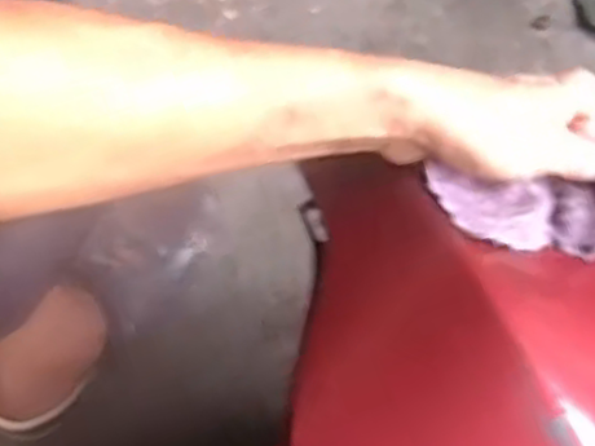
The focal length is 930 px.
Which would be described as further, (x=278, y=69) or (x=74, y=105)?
(x=278, y=69)

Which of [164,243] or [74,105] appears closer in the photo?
[74,105]

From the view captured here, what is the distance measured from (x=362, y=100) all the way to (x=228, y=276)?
40.7 centimetres

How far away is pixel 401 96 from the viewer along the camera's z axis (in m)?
0.42

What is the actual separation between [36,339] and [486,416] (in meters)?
0.43

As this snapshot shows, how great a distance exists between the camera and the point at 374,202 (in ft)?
1.54

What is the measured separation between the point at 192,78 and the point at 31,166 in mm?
73

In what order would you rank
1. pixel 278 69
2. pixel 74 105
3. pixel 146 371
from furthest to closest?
1. pixel 146 371
2. pixel 278 69
3. pixel 74 105

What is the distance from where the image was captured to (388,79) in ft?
1.39

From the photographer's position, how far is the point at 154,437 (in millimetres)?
769

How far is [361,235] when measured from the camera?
0.46 meters

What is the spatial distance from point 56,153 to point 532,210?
23.5 cm

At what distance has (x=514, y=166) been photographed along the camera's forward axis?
0.46 metres

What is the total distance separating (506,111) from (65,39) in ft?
0.71

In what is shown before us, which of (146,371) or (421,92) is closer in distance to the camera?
(421,92)

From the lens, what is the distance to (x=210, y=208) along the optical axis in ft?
2.67

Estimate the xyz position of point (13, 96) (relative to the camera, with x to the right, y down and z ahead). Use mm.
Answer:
(-103, -46, 339)

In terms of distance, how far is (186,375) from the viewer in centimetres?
77.7

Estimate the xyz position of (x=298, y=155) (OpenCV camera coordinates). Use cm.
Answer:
(0.0, -3.1, 43.1)

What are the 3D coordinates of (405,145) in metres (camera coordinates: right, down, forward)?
(0.054, -0.038, 0.461)

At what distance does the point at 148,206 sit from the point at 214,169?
407mm

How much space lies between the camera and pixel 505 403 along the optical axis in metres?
0.39

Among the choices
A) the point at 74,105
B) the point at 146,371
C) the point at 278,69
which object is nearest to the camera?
the point at 74,105
